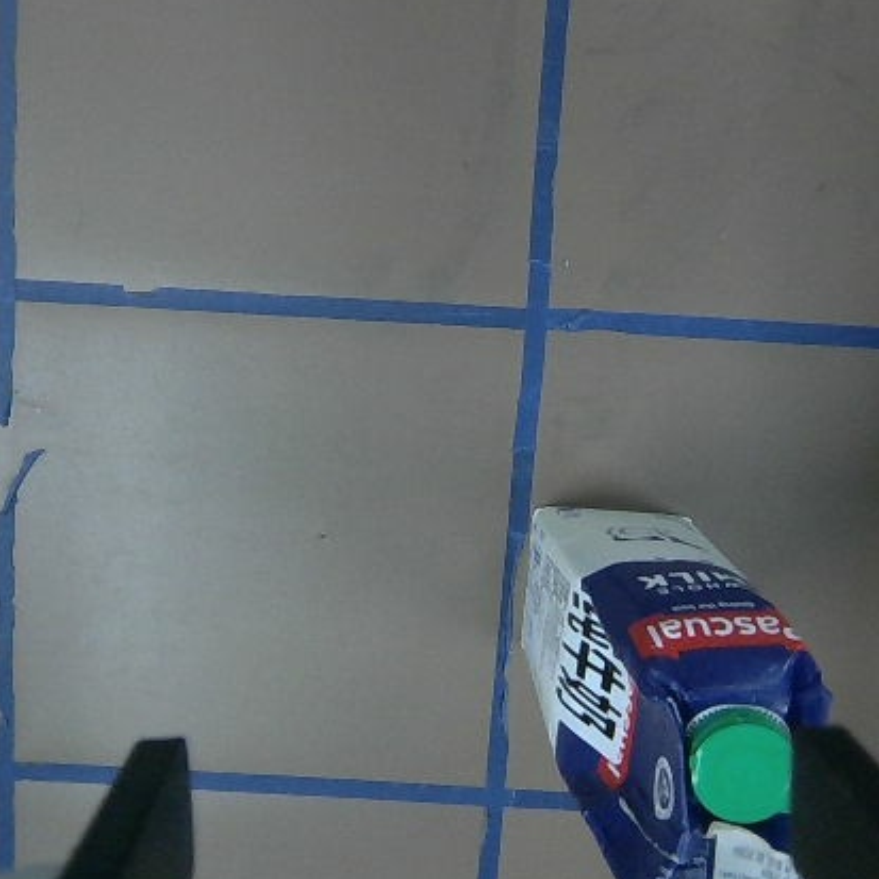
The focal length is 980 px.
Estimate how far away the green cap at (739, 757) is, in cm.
28.1
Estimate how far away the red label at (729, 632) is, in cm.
30.2
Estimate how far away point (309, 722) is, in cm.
48.6
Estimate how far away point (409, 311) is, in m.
0.46
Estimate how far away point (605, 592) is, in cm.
34.8
